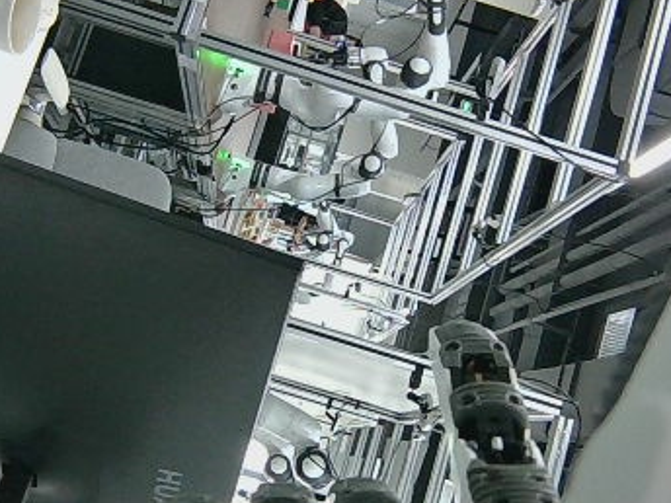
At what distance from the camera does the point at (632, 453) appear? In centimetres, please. 7.7 centimetres
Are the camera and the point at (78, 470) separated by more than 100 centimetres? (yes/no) no
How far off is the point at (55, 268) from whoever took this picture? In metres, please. 0.534 metres
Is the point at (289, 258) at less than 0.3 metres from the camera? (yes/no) no
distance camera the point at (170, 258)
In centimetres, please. 51.1 centimetres
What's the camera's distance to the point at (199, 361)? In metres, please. 0.553 metres
